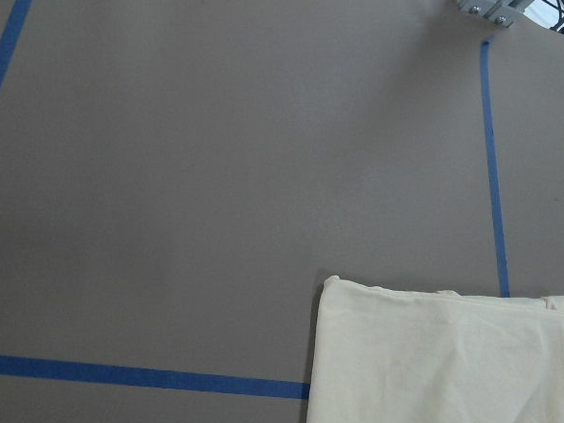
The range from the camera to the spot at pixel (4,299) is 24.8 cm.
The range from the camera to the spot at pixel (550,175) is 42.8 cm.
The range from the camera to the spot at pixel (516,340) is 34.5 cm.
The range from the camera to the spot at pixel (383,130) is 37.7 cm.
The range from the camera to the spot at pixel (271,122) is 34.3 cm.
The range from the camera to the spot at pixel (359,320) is 31.0 cm.
